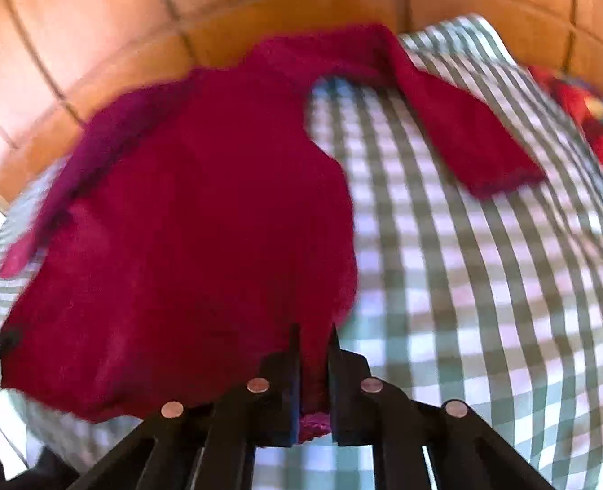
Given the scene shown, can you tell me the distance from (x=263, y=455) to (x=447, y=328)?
0.450ft

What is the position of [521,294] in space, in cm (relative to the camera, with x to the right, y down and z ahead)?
(15.0, 3.1, 14.2)

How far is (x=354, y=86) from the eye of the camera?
314 mm

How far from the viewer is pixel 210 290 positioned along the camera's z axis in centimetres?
17.6

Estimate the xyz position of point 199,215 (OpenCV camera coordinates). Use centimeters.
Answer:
(-8.3, -2.4, 21.3)

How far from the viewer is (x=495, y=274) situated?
15.5 centimetres

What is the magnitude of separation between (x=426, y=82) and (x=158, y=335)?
15.59 inches

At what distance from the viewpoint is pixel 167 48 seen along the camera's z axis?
1.319 feet

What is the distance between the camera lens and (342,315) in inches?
6.46

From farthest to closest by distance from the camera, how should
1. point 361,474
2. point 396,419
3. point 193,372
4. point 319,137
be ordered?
point 319,137 > point 193,372 > point 361,474 > point 396,419

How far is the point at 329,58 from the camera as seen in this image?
0.300m

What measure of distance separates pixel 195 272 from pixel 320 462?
149 mm

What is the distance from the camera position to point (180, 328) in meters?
0.165

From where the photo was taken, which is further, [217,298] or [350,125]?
[350,125]

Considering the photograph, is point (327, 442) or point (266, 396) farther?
point (327, 442)

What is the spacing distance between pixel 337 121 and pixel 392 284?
0.191 m

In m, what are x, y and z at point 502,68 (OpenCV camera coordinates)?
(0.335, -0.306, 0.301)

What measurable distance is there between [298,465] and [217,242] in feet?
0.526

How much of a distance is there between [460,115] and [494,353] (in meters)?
0.243

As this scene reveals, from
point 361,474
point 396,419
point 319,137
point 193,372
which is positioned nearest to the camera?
point 396,419

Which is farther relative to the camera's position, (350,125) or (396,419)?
(350,125)

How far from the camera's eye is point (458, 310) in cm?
15.1

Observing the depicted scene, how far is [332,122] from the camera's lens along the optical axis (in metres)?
0.276
